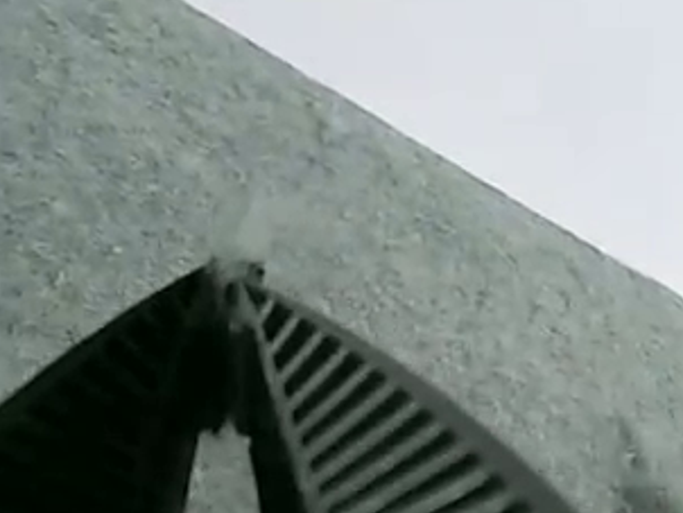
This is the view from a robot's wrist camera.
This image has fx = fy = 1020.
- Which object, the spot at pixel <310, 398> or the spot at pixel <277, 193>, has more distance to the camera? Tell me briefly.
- The spot at pixel <277, 193> is the farther one.
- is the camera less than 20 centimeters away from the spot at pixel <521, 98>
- No.
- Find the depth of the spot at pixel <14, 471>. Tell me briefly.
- About 9.6 centimeters.
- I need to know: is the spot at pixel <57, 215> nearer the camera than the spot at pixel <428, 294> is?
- Yes.
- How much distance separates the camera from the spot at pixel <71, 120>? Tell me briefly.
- It's 34.8 centimeters away.
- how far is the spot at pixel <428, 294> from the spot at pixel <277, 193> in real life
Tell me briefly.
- About 7.5 centimeters apart.
